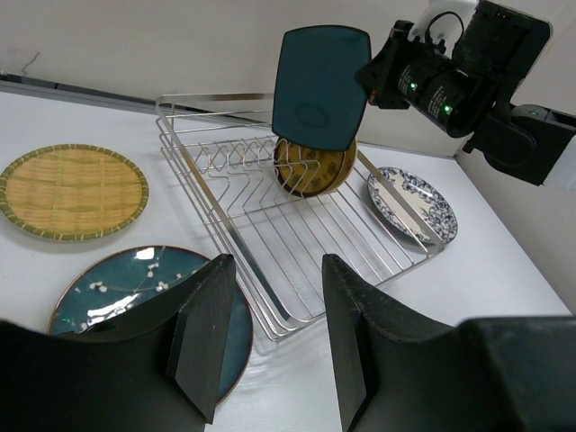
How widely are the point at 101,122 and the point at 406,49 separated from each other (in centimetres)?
50.3

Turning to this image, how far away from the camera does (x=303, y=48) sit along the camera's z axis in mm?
522

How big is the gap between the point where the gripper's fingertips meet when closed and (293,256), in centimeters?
41.3

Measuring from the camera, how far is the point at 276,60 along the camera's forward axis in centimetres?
69.3

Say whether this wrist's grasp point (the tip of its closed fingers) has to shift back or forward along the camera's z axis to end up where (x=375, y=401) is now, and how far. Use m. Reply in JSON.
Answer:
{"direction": "back", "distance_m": 0.085}

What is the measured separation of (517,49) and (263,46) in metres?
0.472

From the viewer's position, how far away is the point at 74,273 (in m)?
0.421

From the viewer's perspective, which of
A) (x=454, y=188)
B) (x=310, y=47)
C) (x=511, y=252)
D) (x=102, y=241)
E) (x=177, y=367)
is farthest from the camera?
(x=454, y=188)

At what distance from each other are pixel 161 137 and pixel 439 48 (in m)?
0.468

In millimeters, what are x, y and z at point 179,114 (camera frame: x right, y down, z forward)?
(-216, -207, 682)

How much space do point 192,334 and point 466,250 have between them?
0.764 meters

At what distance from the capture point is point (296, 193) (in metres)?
0.643

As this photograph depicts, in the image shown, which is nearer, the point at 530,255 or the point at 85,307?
the point at 85,307

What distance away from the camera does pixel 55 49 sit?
0.581m

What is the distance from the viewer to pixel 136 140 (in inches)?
23.87

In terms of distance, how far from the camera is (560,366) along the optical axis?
3.1cm

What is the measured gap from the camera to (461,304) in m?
0.625

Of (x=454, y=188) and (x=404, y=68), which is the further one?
(x=454, y=188)

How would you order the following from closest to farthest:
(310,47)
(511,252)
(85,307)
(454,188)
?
(85,307), (310,47), (511,252), (454,188)

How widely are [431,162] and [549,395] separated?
100.0 centimetres

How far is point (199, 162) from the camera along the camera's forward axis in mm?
626

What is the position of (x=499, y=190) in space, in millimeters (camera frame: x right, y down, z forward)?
(558, -82, 934)

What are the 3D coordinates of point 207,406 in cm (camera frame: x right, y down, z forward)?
(-2.4, 5.4, 10.2)

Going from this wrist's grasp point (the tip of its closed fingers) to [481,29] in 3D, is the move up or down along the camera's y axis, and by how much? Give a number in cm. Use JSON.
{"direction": "up", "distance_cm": 19.0}

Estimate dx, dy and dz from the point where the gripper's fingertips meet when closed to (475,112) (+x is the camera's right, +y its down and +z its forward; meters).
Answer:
(0.187, -0.123, 0.192)

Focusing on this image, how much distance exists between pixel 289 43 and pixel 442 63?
0.842 ft

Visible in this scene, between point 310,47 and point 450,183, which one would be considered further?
point 450,183
